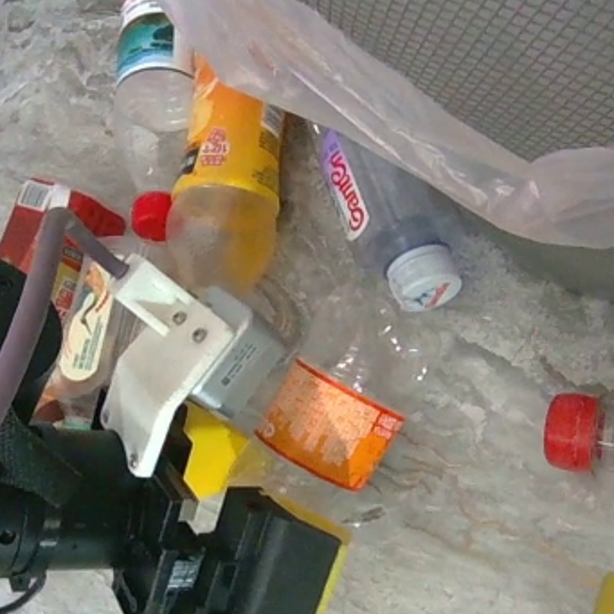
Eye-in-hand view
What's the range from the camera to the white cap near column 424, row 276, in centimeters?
32.0 centimeters
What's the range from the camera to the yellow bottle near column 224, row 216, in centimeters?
39.5 centimeters
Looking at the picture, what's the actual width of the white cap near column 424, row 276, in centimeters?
3.0 centimeters
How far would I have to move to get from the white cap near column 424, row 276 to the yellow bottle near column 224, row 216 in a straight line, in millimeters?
126 millimeters
